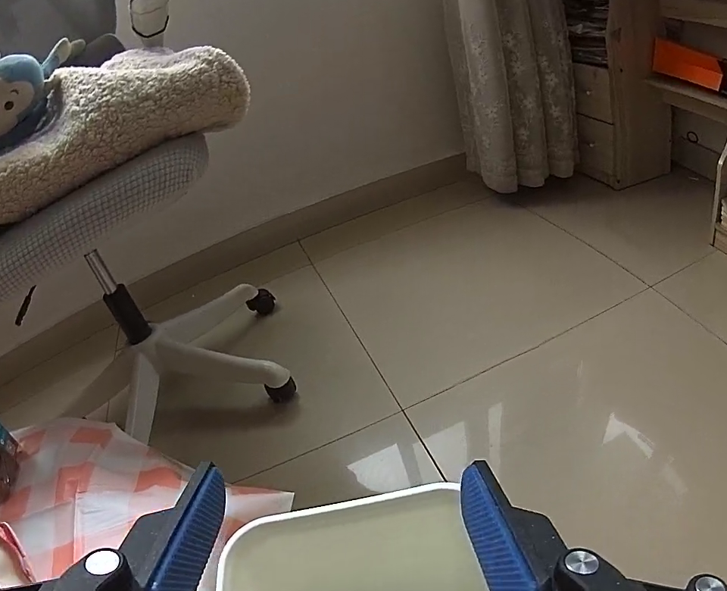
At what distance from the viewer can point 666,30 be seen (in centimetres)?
103.6

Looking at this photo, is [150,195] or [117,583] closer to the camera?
[117,583]

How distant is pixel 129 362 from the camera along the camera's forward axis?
844mm

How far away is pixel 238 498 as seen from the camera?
447 mm

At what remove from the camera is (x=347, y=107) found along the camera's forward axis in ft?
4.263

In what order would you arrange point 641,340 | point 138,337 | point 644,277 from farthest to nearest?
1. point 644,277
2. point 138,337
3. point 641,340

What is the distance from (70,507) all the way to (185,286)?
3.340 ft

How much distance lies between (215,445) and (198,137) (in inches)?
21.45

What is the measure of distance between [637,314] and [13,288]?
1.055 metres

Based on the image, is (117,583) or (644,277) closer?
(117,583)

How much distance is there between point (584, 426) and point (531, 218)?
0.695m

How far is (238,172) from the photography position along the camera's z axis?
1283 millimetres

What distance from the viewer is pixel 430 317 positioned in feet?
3.182

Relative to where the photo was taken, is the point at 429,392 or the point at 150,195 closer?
the point at 150,195

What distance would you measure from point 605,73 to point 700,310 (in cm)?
70.2

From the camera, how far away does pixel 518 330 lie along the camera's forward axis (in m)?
0.877

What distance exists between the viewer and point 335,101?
1.277 m

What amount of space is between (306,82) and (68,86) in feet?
2.699

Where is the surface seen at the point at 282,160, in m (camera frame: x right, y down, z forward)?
(-0.230, -0.398, 1.313)

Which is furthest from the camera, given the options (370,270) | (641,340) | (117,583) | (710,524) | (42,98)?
(370,270)

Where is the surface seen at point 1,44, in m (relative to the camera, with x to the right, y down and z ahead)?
(-0.793, -0.609, 0.701)

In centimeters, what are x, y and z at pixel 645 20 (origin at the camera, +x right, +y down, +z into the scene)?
(81.4, -83.0, 100.0)

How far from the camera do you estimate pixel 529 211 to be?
4.076 ft
